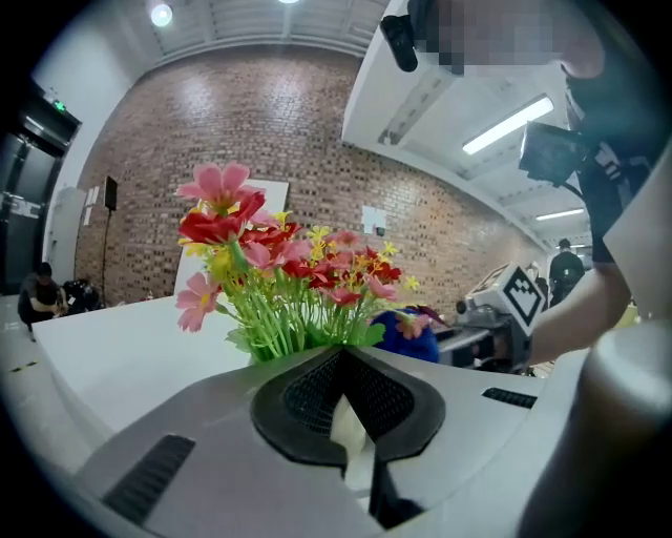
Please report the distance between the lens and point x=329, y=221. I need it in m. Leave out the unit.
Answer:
1.62
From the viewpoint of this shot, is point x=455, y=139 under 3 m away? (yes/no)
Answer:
Yes
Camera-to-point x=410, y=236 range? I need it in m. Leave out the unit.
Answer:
1.86
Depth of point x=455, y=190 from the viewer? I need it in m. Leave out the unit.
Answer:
2.09
